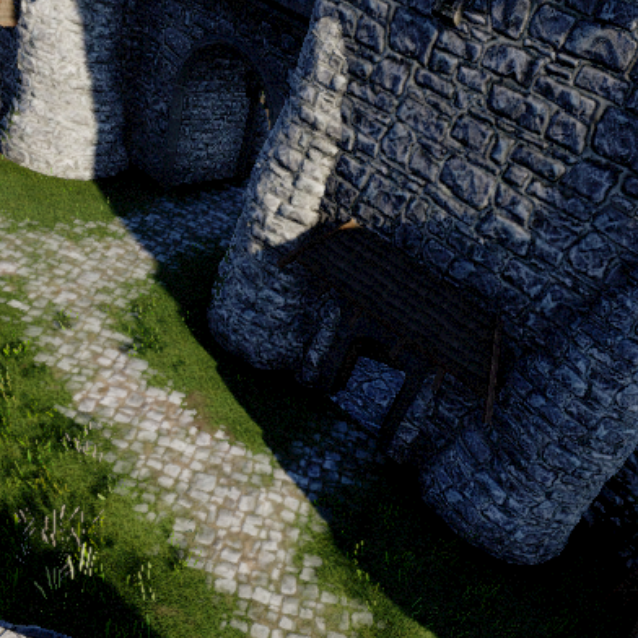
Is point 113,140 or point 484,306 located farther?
point 113,140

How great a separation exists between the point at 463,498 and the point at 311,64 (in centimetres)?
1061

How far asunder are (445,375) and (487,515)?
326 cm

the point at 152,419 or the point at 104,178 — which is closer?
the point at 152,419

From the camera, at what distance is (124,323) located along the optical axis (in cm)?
1544

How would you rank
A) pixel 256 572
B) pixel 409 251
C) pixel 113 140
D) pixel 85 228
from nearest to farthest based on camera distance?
1. pixel 256 572
2. pixel 409 251
3. pixel 85 228
4. pixel 113 140

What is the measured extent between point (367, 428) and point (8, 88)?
18.3 meters

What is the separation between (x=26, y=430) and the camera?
1219 cm

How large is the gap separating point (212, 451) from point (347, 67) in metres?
9.38

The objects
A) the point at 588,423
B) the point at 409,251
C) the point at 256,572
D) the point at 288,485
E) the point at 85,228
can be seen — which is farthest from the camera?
the point at 85,228

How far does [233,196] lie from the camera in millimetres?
23311

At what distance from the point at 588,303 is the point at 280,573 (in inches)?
325

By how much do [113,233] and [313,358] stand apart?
8759 mm

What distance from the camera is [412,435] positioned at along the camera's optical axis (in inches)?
532

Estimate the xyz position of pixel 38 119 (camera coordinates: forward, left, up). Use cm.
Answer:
(1928, 973, 705)

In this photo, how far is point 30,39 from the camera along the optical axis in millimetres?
17900

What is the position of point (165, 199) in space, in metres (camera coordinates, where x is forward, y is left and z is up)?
(21.31, 5.96, 4.78)

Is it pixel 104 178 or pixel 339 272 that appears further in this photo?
pixel 104 178

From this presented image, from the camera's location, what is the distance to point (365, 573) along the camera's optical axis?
1118cm

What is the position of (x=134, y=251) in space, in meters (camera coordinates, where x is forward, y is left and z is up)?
(18.12, 6.03, 2.29)

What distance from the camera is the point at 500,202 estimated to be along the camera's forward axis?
10.1 meters

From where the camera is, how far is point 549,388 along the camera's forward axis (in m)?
10.3

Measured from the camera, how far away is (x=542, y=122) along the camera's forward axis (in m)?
9.10
